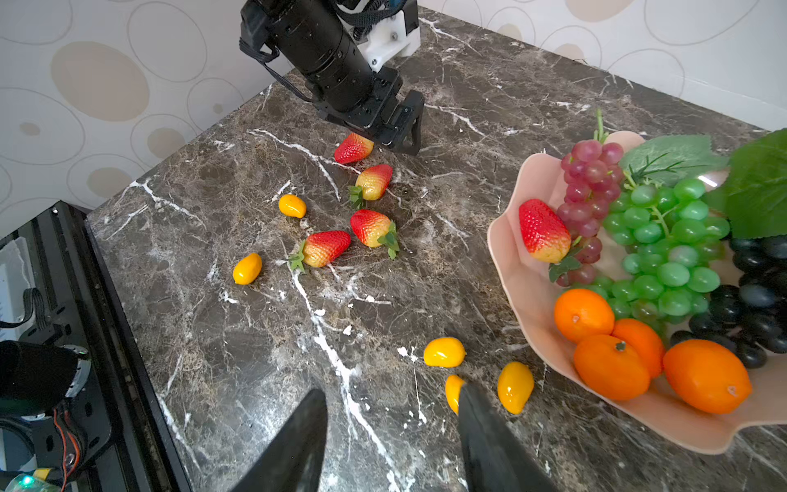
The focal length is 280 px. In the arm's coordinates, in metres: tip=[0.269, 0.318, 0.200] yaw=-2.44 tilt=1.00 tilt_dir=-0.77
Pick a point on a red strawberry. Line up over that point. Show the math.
Red strawberry: pixel (545, 233)
Where the gripper would land: (420, 408)
Gap right in the picture ≈ 0.125 m
Gap up in the picture ≈ 0.130 m
Picture right, in the arm's axes = (cos(yaw), sin(yaw)) = (cos(-2.44), sin(-2.44)) = (-0.764, -0.645)
Picture up, in the arm's axes = (-sin(yaw), cos(yaw)) = (0.645, -0.764)
Move = gap right × picture right + gap up × picture up = 0.125 × (-0.764, -0.645) + 0.130 × (0.645, -0.764) = (-0.012, -0.180) m
Target = tip + move = (0.269, 0.318) + (-0.012, -0.180) = (0.257, 0.138) m
Length of the move = √((-0.012)² + (-0.180)²) = 0.180 m
Lined up before moving (within 0.02 m)? 0.180 ≥ 0.02, so no
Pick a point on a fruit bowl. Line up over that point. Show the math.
Fruit bowl: pixel (695, 429)
Where the gripper would land: (420, 408)
Gap right in the picture ≈ 0.179 m
Gap up in the picture ≈ -0.013 m
Picture right, in the arm's axes = (cos(yaw), sin(yaw)) = (cos(-2.44), sin(-2.44)) = (-0.764, -0.645)
Picture up, in the arm's axes = (-sin(yaw), cos(yaw)) = (0.645, -0.764)
Move = gap right × picture right + gap up × picture up = 0.179 × (-0.764, -0.645) + (-0.013) × (0.645, -0.764) = (-0.145, -0.106) m
Target = tip + move = (0.269, 0.318) + (-0.145, -0.106) = (0.124, 0.212) m
Length of the move = √((-0.145)² + (-0.106)²) = 0.180 m
Lined up before moving (within 0.02 m)? 0.180 ≥ 0.02, so no
